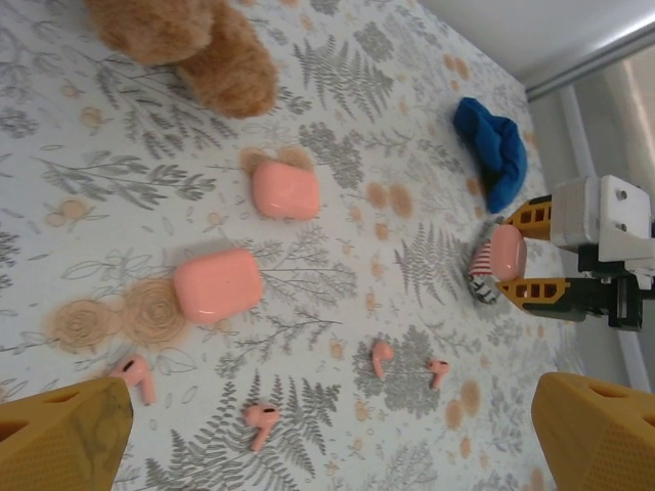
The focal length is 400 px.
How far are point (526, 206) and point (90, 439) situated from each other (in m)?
0.338

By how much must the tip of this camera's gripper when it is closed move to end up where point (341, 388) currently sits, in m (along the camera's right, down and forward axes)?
(0.013, 0.085, 0.245)

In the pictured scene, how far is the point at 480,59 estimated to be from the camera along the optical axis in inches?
27.66

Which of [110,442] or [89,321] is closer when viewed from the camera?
[110,442]

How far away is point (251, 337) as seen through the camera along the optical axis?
29.4 cm

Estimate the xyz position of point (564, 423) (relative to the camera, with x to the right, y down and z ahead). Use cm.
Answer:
(5.0, 3.7, 8.2)

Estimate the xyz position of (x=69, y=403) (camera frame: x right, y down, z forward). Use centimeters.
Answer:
(-4.9, 3.0, 7.6)

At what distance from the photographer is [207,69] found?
0.262 meters

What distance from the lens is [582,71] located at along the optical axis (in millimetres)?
780

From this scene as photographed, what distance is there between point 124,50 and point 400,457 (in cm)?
38.0

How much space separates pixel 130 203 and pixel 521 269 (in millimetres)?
297

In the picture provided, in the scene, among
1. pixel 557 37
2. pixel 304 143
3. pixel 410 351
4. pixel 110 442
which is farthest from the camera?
pixel 557 37

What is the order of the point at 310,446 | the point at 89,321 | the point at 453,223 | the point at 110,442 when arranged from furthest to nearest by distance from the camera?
the point at 453,223
the point at 310,446
the point at 89,321
the point at 110,442

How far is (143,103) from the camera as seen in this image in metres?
0.279

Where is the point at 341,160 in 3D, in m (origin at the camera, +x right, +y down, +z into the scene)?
(0.018, -0.086, 0.402)

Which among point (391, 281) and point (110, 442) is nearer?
point (110, 442)

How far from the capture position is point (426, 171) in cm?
50.3

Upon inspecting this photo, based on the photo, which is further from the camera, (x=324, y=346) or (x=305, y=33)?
(x=305, y=33)

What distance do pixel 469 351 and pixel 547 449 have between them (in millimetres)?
415

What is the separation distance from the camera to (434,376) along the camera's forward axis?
0.422m

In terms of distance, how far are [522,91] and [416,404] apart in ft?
2.316

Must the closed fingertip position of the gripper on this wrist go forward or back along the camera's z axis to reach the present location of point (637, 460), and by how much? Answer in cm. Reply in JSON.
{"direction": "back", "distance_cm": 2.9}

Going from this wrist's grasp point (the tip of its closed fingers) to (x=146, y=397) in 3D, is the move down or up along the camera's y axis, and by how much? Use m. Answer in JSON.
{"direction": "down", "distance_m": 0.055}

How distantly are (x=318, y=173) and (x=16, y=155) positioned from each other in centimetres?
22.8

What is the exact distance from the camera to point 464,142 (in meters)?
0.589

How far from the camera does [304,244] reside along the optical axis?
0.347 m

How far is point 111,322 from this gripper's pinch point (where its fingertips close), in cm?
19.2
